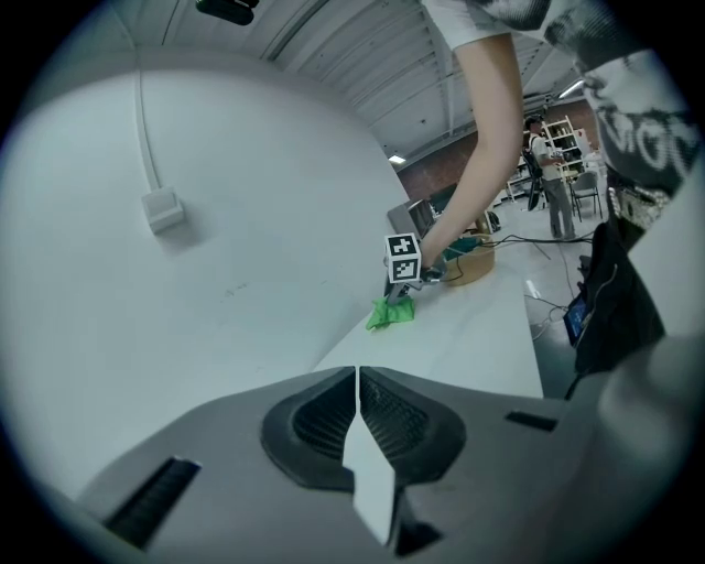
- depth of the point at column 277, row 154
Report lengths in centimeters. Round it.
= 53
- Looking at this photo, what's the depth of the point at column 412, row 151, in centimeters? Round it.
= 406
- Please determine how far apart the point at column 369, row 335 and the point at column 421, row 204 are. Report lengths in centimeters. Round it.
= 145
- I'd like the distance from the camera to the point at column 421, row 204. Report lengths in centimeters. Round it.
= 145
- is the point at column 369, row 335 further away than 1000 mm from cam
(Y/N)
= N
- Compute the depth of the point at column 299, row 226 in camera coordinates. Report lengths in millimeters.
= 547
